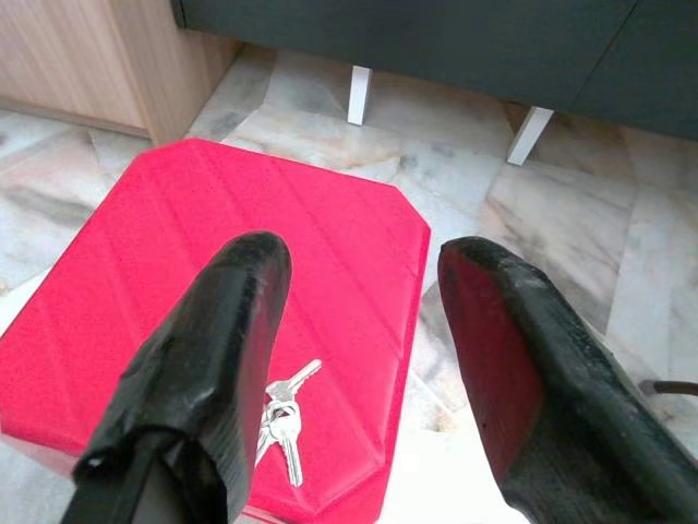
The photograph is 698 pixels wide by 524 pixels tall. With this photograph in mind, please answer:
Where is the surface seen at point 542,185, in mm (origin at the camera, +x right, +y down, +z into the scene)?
(455, -159, 1003)

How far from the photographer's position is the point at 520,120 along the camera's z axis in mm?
1122

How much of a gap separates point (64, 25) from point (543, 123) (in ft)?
2.962

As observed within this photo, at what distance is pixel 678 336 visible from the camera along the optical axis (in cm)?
82.3

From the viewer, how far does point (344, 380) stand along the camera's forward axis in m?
0.281

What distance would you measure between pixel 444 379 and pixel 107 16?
2.591ft

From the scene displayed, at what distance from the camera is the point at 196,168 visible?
1.225 feet

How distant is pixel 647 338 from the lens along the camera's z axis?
81.4 cm

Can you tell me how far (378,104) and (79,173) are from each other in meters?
0.697

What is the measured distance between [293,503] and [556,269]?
2.590 ft

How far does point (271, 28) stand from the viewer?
0.817m

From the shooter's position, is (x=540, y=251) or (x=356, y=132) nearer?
(x=540, y=251)

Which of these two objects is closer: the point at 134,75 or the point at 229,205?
the point at 229,205

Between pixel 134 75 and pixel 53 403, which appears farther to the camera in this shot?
pixel 134 75

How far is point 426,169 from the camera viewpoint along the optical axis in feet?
3.267

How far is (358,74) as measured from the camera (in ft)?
3.084

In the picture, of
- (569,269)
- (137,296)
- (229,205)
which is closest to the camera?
(137,296)

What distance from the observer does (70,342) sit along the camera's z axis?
281 mm

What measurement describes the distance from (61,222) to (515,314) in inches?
37.94

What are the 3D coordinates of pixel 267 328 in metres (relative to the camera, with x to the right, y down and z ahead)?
(-0.013, 0.013, 0.075)

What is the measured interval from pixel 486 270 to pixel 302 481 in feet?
0.713

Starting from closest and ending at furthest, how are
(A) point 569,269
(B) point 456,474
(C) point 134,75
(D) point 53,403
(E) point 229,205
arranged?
(D) point 53,403, (E) point 229,205, (B) point 456,474, (C) point 134,75, (A) point 569,269

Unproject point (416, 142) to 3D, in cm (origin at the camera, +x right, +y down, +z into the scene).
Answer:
(16.9, -26.5, 104.0)
